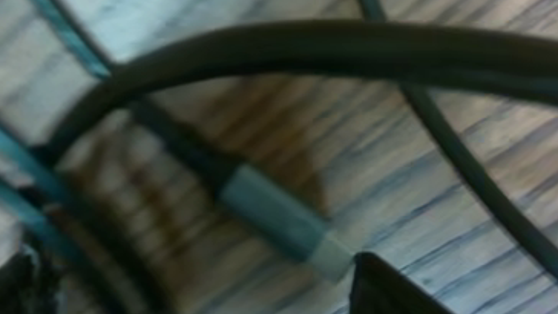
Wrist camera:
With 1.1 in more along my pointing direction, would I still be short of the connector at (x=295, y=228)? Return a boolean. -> False
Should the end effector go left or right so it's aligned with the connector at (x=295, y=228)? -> Right
